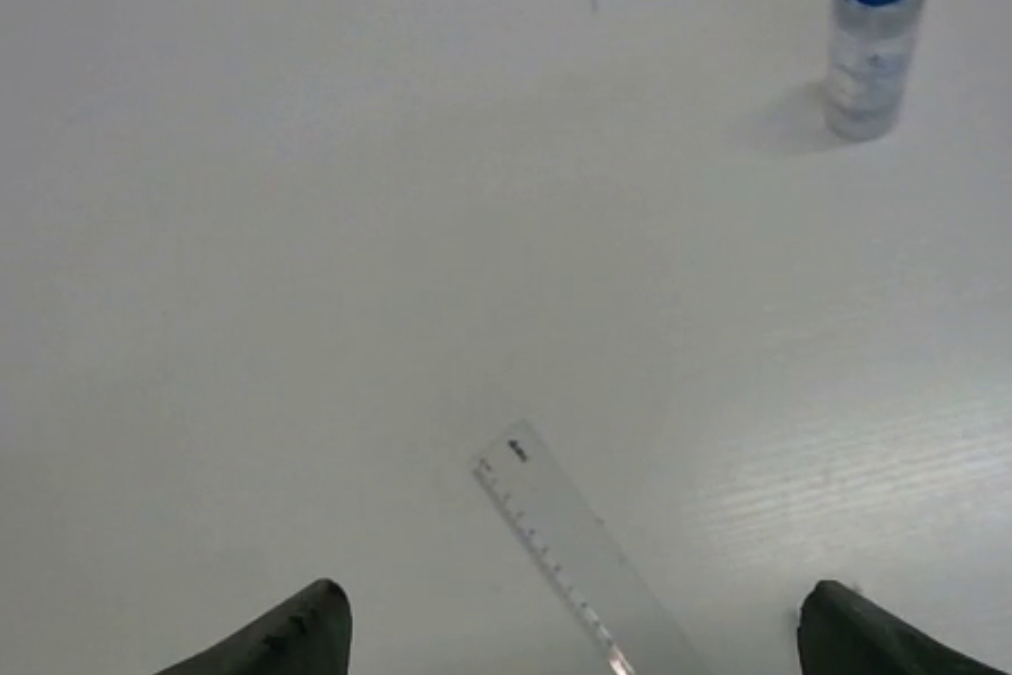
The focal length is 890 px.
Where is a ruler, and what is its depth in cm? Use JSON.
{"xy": [656, 667], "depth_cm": 37.6}
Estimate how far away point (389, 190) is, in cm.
43.1
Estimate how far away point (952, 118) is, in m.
0.38
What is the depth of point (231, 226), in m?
0.45
